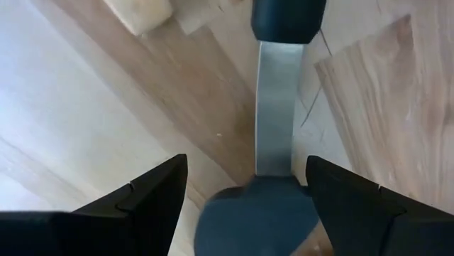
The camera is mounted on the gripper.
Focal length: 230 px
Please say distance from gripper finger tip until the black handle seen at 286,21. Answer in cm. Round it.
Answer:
Approx. 6 cm.
